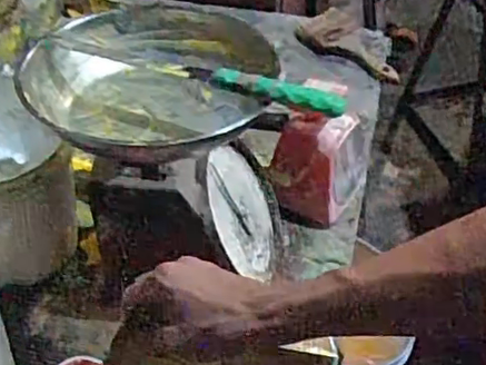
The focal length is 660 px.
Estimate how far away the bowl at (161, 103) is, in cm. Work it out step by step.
Endpoints: (29, 111), (274, 47)
Physical span ≈ 26.9 cm
Apparent span = √((274 - 29)² + (111 - 47)²) = 253 px
Distance from the camera = focal length × physical span / apparent span = 660 × 26.9 / 253 = 70.2 cm
